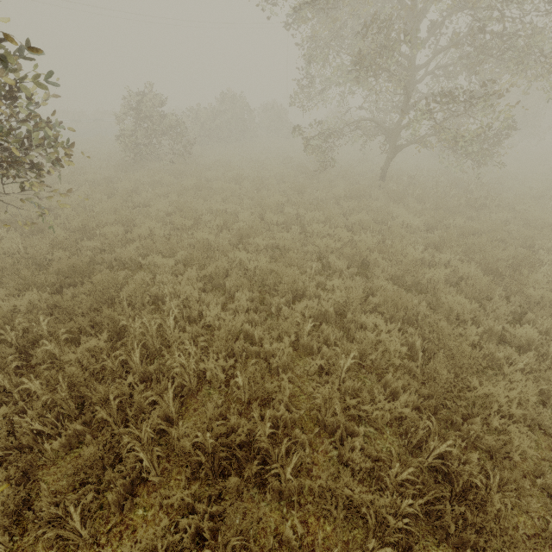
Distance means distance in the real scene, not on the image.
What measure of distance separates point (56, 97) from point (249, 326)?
540 cm

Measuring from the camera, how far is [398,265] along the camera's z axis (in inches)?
249

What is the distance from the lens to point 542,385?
4.01 meters

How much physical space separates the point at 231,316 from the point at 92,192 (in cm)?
850

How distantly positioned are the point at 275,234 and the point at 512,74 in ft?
25.5

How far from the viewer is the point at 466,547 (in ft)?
8.40

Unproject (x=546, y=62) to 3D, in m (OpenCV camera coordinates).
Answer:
(7.17, -5.66, 7.32)

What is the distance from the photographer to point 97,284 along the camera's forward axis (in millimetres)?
5078

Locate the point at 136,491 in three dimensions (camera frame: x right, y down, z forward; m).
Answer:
(-1.51, 2.33, 2.99)

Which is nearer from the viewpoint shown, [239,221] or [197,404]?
[197,404]

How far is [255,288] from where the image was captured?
18.7 ft

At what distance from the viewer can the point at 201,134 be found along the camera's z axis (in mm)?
19234

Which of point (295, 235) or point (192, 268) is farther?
point (295, 235)

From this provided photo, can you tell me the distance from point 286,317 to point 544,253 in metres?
7.80

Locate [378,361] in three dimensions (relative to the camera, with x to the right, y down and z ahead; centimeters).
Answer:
(159, 134, 430)

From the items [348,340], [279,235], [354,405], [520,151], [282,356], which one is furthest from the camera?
[520,151]

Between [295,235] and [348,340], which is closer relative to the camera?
[348,340]

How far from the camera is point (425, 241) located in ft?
25.4

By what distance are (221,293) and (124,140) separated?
39.9 feet

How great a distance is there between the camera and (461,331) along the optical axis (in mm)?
4480

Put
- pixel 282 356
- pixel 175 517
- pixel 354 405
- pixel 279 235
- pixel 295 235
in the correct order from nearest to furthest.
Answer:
pixel 175 517 → pixel 354 405 → pixel 282 356 → pixel 279 235 → pixel 295 235

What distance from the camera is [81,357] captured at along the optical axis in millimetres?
3914
